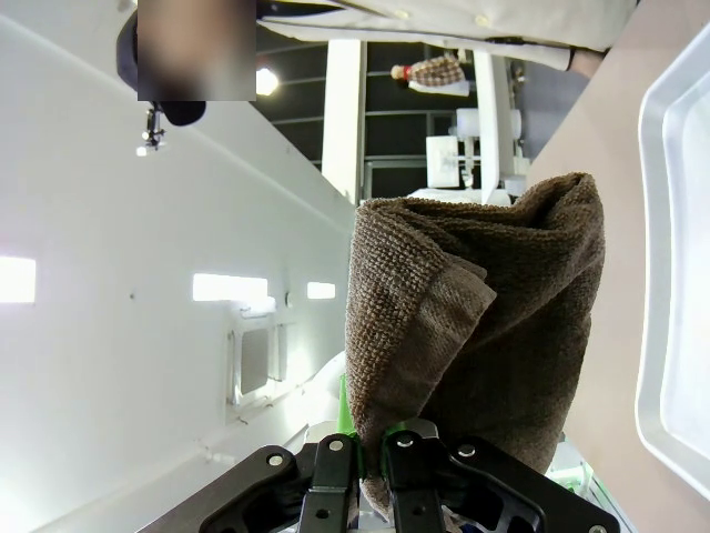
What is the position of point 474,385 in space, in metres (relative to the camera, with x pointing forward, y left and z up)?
(0.126, -0.039, -0.036)

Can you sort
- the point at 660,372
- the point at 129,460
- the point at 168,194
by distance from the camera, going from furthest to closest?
1. the point at 168,194
2. the point at 129,460
3. the point at 660,372

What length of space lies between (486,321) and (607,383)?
0.506 meters

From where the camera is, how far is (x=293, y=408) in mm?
3820

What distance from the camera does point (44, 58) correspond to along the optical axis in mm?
1228

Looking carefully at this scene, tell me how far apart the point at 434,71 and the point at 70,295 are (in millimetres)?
4659

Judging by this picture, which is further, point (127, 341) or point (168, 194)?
point (168, 194)

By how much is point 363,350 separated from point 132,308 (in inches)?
85.16

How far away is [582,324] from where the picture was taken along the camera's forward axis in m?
0.123

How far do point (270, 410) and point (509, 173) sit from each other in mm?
2729

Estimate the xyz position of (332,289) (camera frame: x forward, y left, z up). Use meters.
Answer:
(4.996, 0.282, -0.176)

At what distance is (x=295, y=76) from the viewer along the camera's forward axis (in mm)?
5286

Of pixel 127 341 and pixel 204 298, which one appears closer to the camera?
pixel 127 341

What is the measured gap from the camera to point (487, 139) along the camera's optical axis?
1.938 meters

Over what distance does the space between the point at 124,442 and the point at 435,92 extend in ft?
17.688

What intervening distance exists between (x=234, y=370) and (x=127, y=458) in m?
1.186

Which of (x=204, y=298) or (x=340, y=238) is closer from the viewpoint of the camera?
(x=204, y=298)

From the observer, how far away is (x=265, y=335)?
3.375 meters

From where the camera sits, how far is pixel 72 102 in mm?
1448

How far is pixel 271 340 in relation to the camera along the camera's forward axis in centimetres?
345.4

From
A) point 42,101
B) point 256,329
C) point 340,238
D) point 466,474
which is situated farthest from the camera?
point 340,238

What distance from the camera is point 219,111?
8.724ft

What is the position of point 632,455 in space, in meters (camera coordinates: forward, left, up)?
(0.367, -0.331, -0.215)
